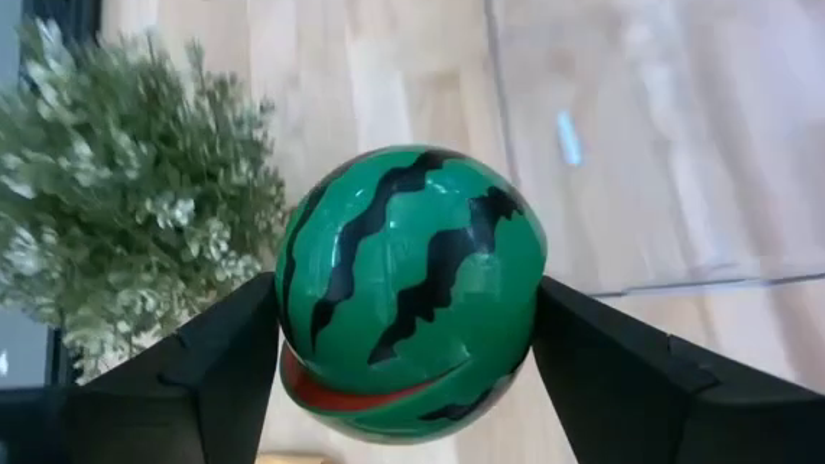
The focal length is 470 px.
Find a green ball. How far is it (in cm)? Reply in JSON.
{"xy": [413, 256], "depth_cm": 8.5}
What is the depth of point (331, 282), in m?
0.088
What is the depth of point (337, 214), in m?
0.091
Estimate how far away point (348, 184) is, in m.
0.094
